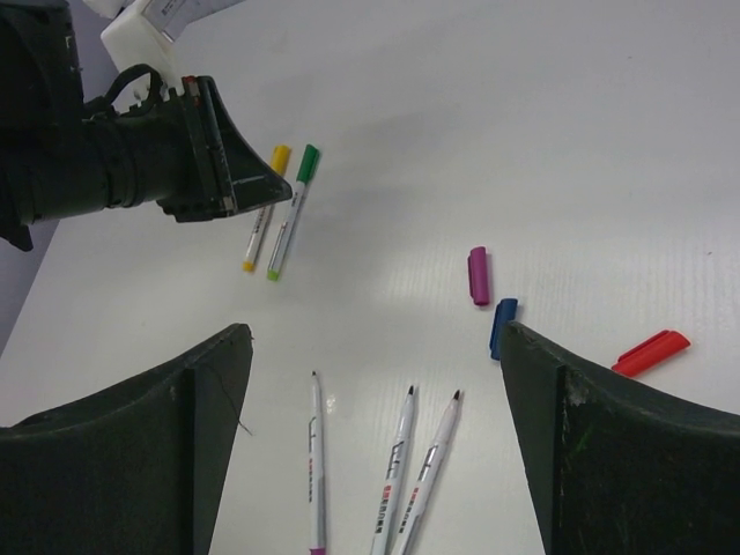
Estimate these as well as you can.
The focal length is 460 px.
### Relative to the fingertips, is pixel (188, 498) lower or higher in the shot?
lower

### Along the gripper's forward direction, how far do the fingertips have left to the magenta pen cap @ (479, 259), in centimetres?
13.4 centimetres

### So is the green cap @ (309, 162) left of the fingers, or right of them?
left

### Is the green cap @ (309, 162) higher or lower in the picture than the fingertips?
higher

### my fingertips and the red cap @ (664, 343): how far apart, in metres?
0.192 metres

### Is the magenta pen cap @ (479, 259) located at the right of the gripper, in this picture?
yes

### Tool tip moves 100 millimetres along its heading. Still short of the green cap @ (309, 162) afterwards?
yes

